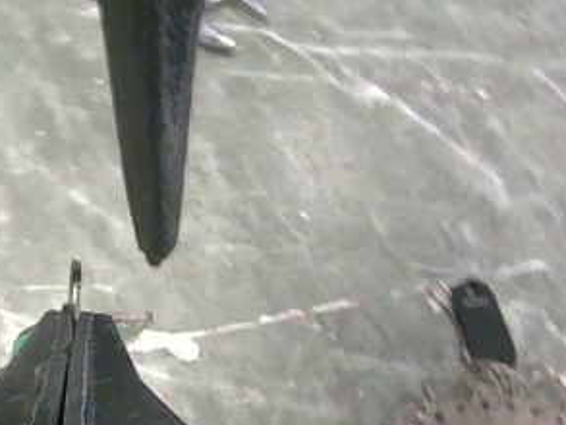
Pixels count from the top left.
Question: Q: distance between point [111, 406] and point [255, 261]?
A) 51.0 cm
B) 78.5 cm
C) 33.1 cm
D) 21.5 cm
Answer: C

Question: I want to know how far point [337, 395] is from the camera.
A) 40.6 cm
B) 18.7 cm
C) 27.6 cm
Answer: A

Question: How far is it from point [161, 275] over to point [337, 395]?
A) 10.1 cm
B) 5.8 cm
C) 17.6 cm
Answer: A

Question: whats closer to the camera point [255, 261] or point [354, 24]
A) point [354, 24]
B) point [255, 261]
Answer: B

Question: Looking at this photo, what's the depth of point [72, 85]?
A) 138.0 cm
B) 78.6 cm
C) 44.8 cm
Answer: C

Question: Judging from the image, how far is point [72, 85] from point [339, 352]?
A) 19.9 cm
B) 12.8 cm
C) 8.2 cm
Answer: A

